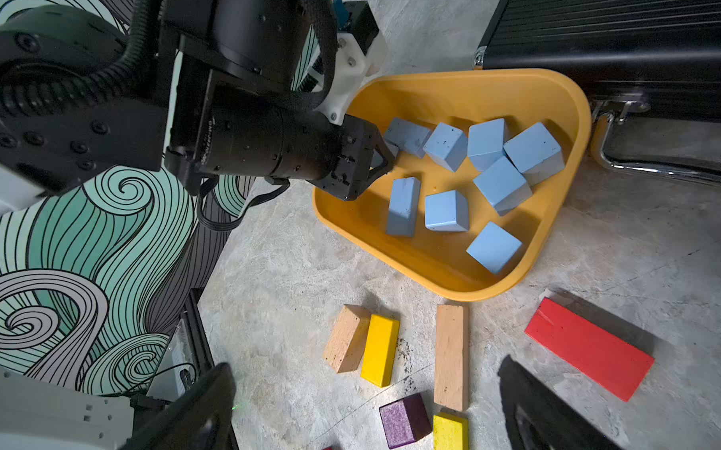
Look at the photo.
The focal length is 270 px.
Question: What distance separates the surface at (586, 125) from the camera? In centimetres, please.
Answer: Approximately 17 centimetres.

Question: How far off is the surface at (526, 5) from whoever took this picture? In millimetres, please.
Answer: Approximately 206 millimetres.

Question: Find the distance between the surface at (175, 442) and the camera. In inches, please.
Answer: 3 inches.

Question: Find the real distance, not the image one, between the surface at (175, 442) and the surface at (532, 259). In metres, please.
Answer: My estimate is 0.18 metres.

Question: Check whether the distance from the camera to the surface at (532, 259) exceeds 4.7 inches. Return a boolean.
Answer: true

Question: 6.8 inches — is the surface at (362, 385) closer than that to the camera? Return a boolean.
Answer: false

